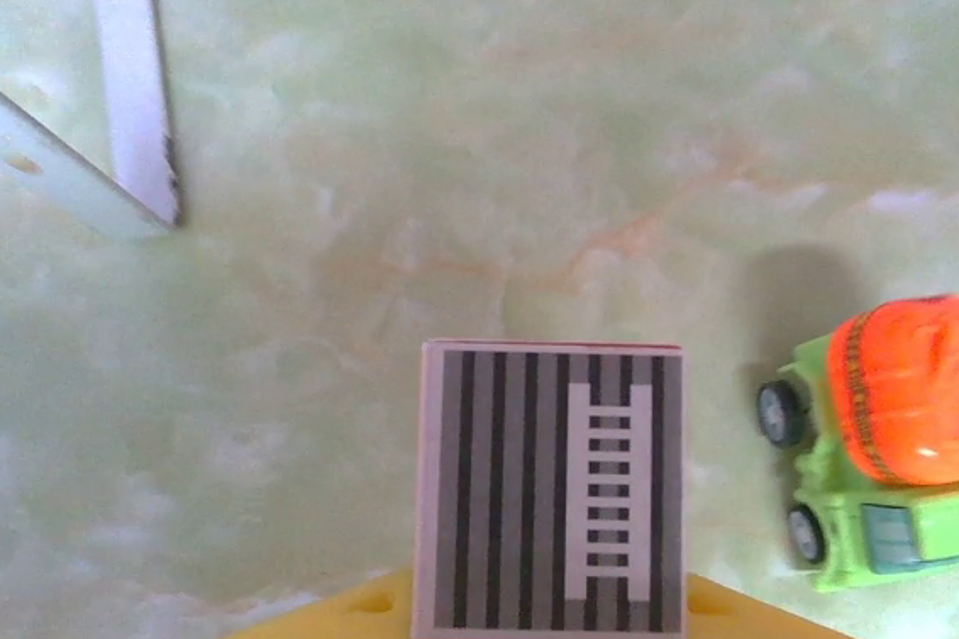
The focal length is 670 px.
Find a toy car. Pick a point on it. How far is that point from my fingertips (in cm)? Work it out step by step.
Where the fingertips would meet: pixel (539, 567), depth: about 9.5 cm
Toy car: pixel (907, 402), depth: about 10.0 cm
Ahead = object depth - fingertip depth = 10.0 - 9.5 = 0.5 cm
Right of the fingertips: about 5.6 cm
Down from the fingertips: about -2.3 cm
Distance = sqrt(ahead^2 + right^2 + down^2) = sqrt(0.5^2 + 5.6^2 + (-2.3)^2) = 6.1 cm
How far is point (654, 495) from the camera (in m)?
0.064
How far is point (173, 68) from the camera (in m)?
0.145
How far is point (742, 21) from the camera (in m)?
0.151
